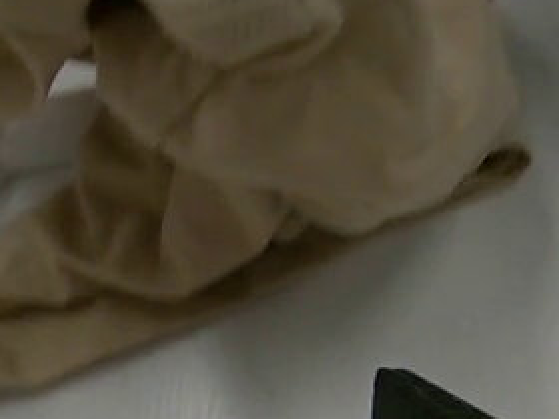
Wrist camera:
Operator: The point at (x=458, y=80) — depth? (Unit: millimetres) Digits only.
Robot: 252
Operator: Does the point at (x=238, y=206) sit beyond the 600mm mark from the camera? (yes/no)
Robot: no
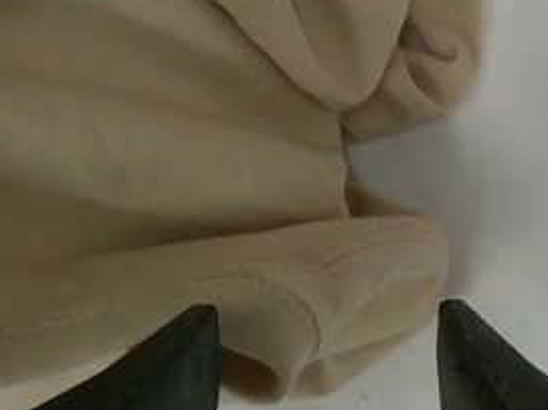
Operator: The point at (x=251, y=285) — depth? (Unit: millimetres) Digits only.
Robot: 189
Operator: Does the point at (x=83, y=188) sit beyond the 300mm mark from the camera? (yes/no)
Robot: no
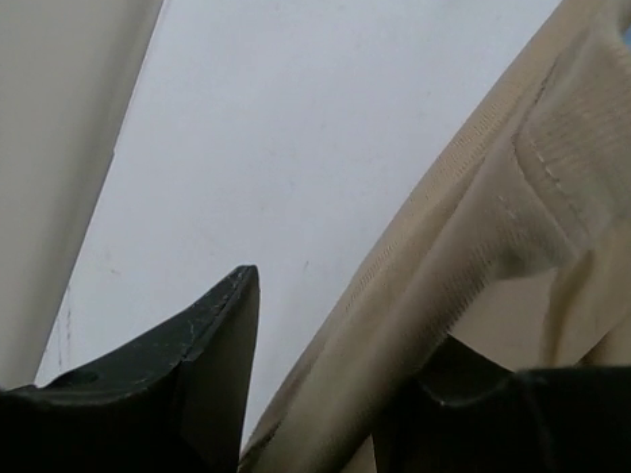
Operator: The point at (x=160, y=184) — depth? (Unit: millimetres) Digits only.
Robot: 508
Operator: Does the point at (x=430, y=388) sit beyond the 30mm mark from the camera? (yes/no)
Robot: yes
